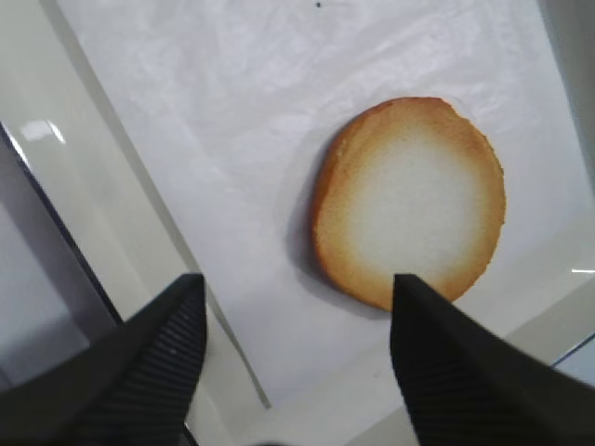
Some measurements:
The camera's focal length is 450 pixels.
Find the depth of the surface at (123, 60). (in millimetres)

176mm

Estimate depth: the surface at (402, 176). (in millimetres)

201mm

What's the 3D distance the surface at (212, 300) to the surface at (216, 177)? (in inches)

2.1in

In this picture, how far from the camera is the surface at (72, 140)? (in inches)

6.9in

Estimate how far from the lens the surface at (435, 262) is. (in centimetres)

21.1cm

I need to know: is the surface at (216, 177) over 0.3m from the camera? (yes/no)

No

